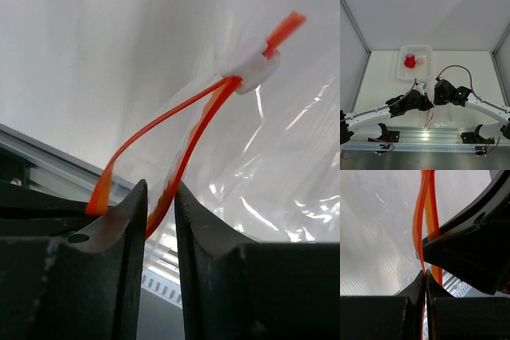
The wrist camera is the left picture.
Exercise: find the lateral displacement from the fingertips to the zip-top bag at x=298, y=163. (in cm) 13.6 right
Please estimate how far the zip-top bag at x=298, y=163 lies ahead of the gripper tips along its pointing axis. (in cm) Just the number. 9.5
